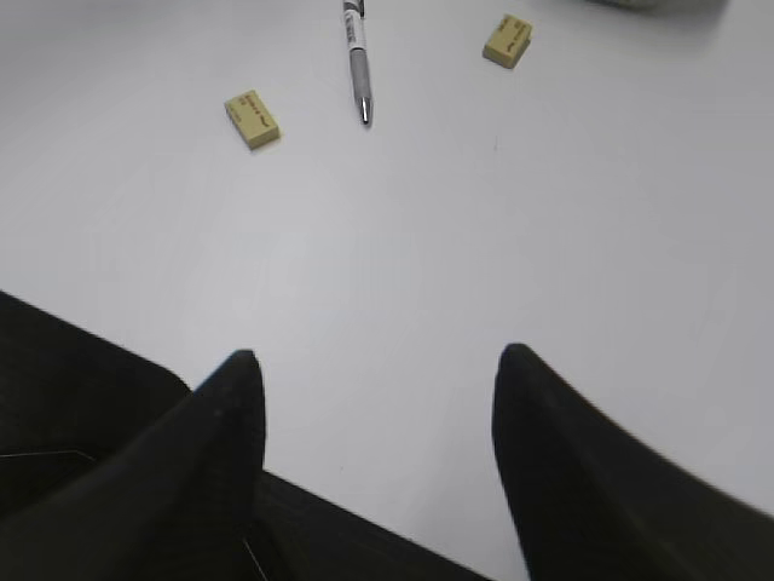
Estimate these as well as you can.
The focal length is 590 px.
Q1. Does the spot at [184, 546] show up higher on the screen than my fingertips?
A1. No.

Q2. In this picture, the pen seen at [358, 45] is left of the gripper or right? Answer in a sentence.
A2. To line up with the pen seen at [358, 45], the gripper must shift left.

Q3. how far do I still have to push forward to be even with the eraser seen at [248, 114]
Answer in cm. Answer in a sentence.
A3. The forward offset of the eraser seen at [248, 114] from the gripper's fingertips along the gripper's axis is 27.1 cm.

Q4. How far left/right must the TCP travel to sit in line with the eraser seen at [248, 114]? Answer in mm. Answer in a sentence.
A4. The off-center distance of the eraser seen at [248, 114] from the gripper centerline is 77 mm left.

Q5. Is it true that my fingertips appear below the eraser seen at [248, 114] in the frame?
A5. Yes.

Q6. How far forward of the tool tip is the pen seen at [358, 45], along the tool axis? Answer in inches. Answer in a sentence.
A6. Only counting the approach direction, the pen seen at [358, 45] is forward of the fingertip plane by 12.3 in.

